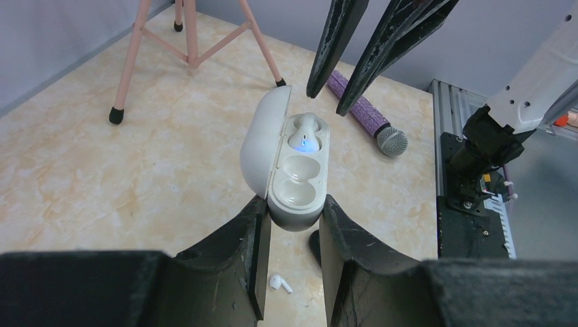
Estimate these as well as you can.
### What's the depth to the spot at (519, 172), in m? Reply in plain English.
From where the picture was taken, the spot at (519, 172) is about 0.61 metres away.

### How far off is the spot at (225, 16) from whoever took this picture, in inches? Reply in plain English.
Along the camera's viewing axis, the spot at (225, 16) is 31 inches out.

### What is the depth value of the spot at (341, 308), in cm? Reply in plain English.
The range from the camera to the spot at (341, 308) is 7 centimetres.

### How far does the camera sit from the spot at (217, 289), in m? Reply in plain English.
The z-distance from the camera to the spot at (217, 289) is 0.05 metres.

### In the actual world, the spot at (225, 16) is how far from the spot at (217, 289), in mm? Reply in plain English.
The distance from the spot at (225, 16) to the spot at (217, 289) is 857 millimetres.

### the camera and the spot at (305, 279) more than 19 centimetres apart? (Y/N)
Y

